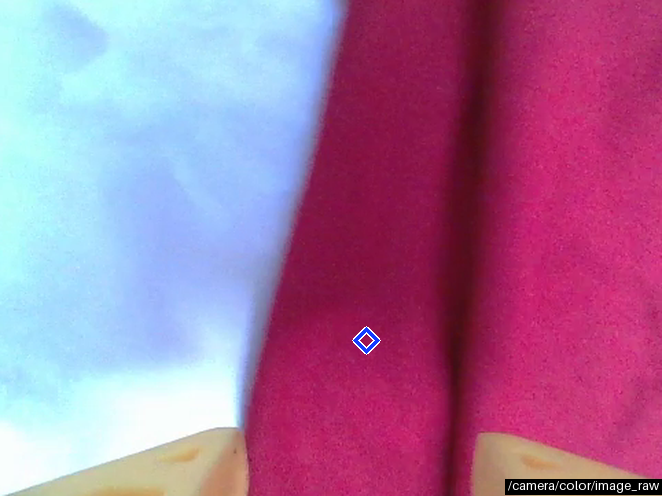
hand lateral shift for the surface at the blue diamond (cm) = 0.1 to the right
